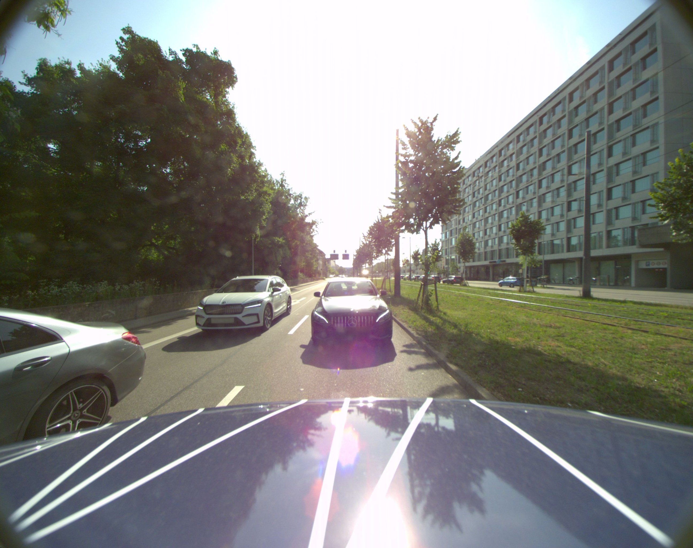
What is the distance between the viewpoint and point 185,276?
42.5 ft

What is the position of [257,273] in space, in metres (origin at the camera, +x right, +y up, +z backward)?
(-8.41, 0.29, -22.62)

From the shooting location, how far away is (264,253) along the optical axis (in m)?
24.0

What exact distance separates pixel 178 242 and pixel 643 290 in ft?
158

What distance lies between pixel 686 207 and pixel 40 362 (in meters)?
19.3

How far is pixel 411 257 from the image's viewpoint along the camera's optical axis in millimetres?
49640

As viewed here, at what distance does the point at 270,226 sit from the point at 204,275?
1065cm

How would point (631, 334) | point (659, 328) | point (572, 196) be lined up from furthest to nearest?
point (572, 196), point (659, 328), point (631, 334)

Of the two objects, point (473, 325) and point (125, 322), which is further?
point (125, 322)

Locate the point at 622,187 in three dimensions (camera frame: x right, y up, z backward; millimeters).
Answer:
(34745, 11177, -30740)

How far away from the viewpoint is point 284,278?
112ft

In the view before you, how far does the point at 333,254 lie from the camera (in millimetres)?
64633

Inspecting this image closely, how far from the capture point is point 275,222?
25030 millimetres

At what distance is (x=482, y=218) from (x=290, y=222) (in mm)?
54877

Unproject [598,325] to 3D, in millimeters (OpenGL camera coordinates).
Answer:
(7555, -1457, -7340)

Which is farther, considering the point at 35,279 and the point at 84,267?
the point at 84,267

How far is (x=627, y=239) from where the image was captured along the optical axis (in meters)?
30.2

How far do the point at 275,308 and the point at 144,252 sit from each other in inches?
869

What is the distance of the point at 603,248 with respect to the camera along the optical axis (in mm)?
33035

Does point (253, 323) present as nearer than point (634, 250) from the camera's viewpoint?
Yes

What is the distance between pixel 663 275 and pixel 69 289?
5483 cm

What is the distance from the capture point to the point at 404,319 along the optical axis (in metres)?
8.13

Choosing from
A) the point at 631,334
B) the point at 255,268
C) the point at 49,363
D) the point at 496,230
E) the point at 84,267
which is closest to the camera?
the point at 49,363
